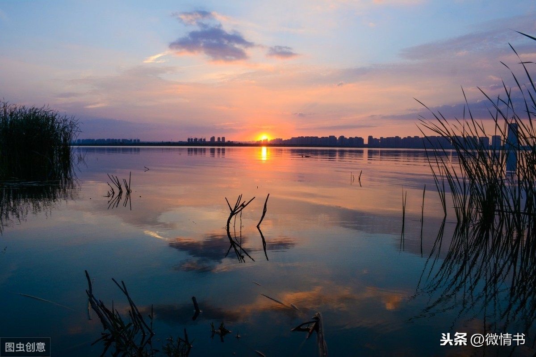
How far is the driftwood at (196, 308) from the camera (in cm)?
343.6
